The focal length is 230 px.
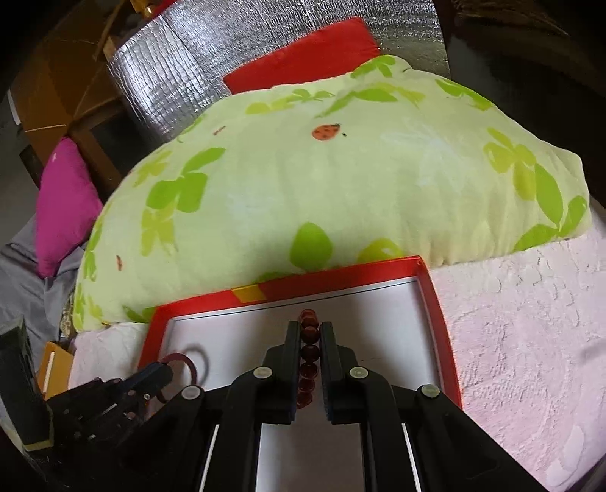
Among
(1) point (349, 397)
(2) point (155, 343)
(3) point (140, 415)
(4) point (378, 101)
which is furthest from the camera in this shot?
(2) point (155, 343)

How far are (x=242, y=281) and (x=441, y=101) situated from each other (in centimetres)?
25.6

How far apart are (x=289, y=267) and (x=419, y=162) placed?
115 millimetres

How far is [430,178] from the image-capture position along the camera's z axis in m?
0.12

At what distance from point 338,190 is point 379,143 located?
0.04 m

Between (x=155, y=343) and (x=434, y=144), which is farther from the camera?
(x=155, y=343)

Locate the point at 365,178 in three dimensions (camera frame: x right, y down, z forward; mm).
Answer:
(36, -54, 132)

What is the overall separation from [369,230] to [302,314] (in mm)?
68

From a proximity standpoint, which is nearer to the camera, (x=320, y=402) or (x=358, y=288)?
(x=320, y=402)

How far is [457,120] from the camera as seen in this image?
0.423 ft

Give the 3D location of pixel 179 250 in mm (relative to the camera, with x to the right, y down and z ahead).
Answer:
(-111, -14, 181)

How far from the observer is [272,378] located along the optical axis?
0.07 meters

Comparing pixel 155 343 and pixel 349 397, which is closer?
pixel 349 397

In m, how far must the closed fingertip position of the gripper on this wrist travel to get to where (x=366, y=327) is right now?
0.05

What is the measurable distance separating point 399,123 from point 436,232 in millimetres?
79

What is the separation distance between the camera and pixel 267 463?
11.7 centimetres

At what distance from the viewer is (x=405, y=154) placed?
0.12 metres

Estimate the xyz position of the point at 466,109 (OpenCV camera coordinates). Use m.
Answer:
(0.158, -0.156, 0.149)

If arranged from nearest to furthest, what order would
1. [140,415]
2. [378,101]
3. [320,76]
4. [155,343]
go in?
[140,415] → [378,101] → [155,343] → [320,76]

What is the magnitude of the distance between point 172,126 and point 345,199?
31.83 inches

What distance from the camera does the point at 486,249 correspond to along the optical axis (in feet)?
0.46

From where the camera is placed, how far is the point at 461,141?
119 mm

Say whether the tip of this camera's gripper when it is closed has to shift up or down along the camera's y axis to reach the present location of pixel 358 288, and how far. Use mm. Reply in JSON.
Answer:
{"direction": "up", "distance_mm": 20}

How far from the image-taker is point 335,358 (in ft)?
0.27

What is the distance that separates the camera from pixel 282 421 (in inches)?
2.36

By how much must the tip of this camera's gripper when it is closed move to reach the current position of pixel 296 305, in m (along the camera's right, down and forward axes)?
(-0.009, -0.005, 0.059)

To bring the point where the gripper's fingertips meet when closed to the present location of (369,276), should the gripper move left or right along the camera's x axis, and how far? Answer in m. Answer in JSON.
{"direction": "right", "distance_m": 0.045}
